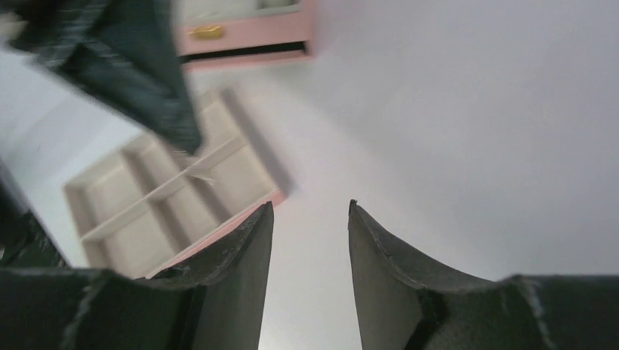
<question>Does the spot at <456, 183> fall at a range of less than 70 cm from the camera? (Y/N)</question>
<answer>Y</answer>
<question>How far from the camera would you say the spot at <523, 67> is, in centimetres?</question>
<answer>It's roughly 35.9 cm from the lens.</answer>
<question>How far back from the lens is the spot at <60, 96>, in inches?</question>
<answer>It's about 18.4 in away.</answer>
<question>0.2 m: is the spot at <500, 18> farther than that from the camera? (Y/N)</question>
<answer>Y</answer>
